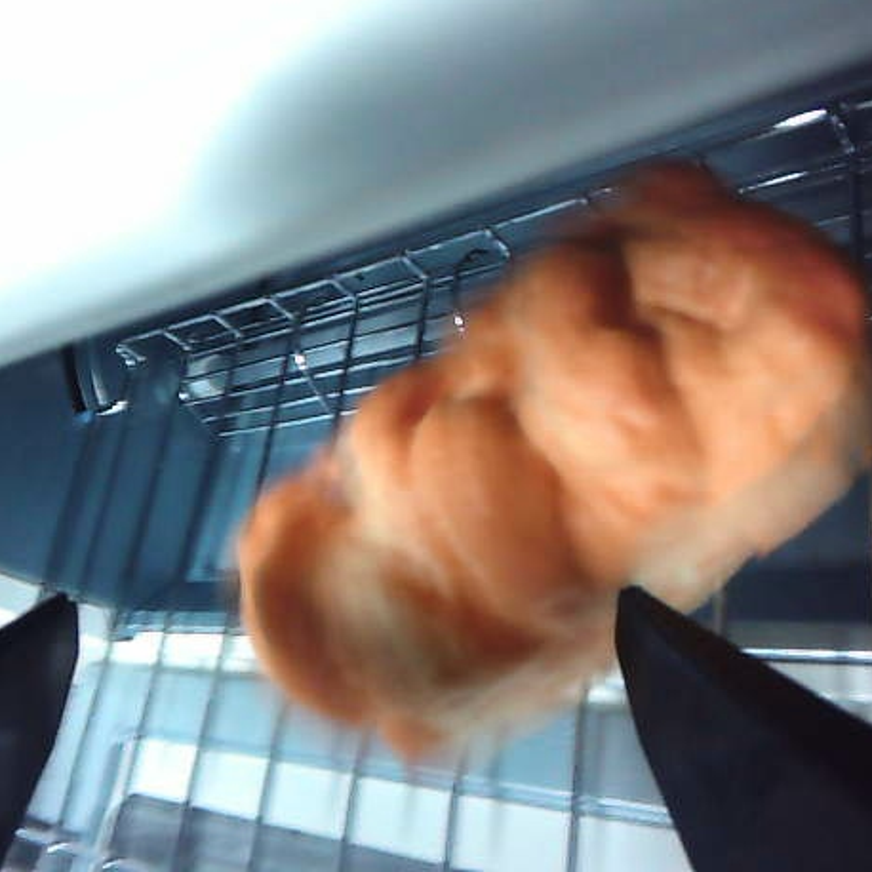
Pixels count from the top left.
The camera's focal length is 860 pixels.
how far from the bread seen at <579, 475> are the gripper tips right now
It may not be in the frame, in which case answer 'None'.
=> around 0.039 m
